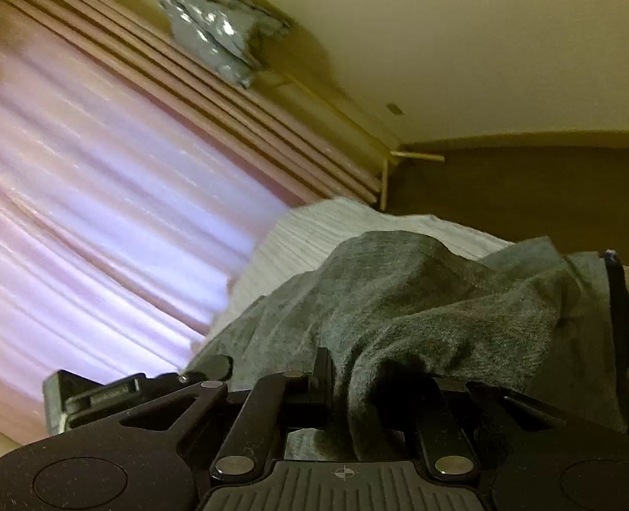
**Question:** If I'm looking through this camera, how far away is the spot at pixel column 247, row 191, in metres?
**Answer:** ~1.85 metres

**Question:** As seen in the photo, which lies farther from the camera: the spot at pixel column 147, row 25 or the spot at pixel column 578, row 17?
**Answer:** the spot at pixel column 147, row 25

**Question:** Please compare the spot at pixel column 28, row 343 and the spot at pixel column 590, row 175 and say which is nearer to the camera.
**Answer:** the spot at pixel column 590, row 175

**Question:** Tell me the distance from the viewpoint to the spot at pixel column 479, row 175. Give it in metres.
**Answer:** ~1.59 metres

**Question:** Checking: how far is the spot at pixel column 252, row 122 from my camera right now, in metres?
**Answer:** ~1.76 metres

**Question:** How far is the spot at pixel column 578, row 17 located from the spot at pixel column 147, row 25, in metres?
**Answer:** ~1.88 metres

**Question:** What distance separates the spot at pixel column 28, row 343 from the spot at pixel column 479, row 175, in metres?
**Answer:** ~2.54 metres

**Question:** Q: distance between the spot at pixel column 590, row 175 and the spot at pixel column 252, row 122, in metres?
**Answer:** ~1.52 metres

